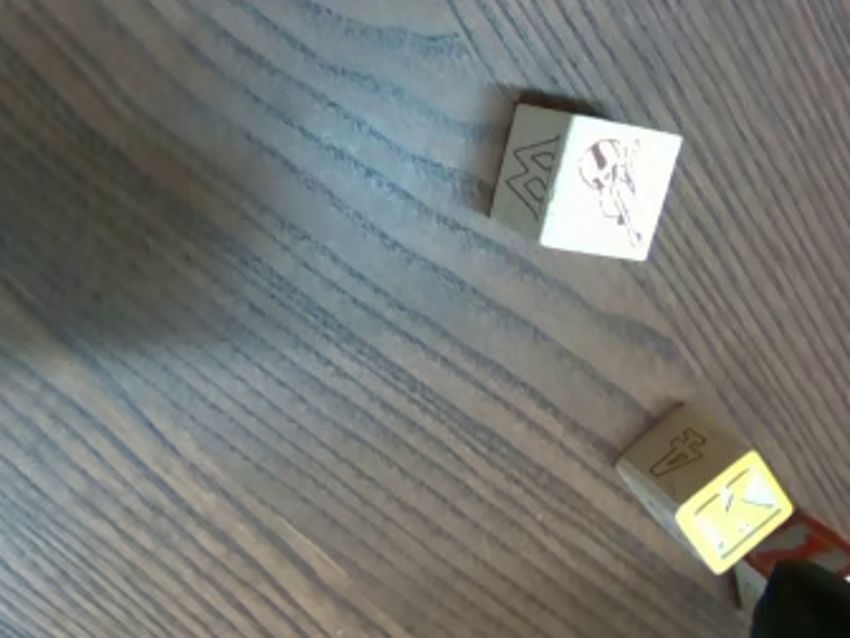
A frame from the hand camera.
1. Sideways, where's the cream cube at 583,183 compared to the fingertips, in centimetres? Return JSON. Positive means right.
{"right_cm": 6.3}
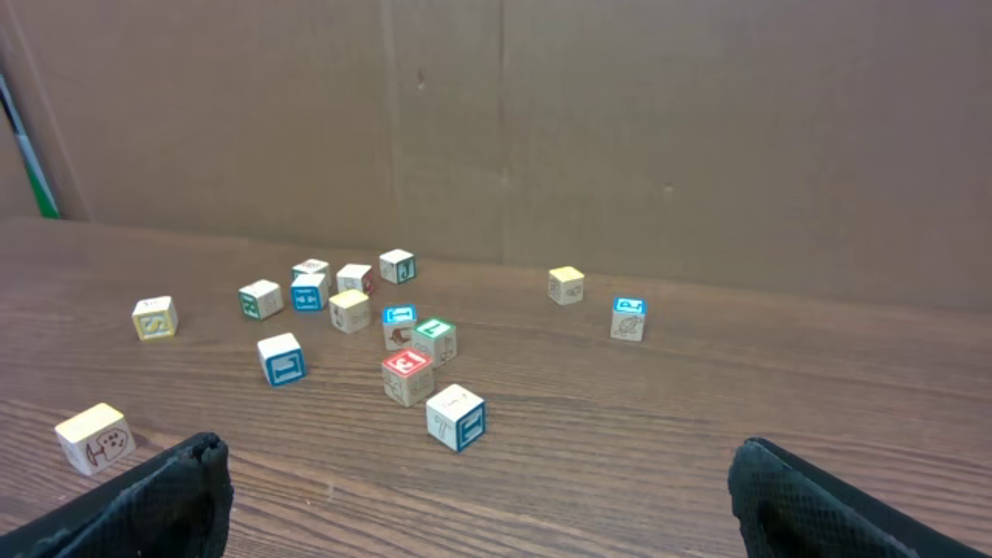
2. Sideways, where's the pale cube at 281,354 compared to the fingertips, in centimetres? Return JSON. Use signs: + is right.
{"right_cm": -17.7}
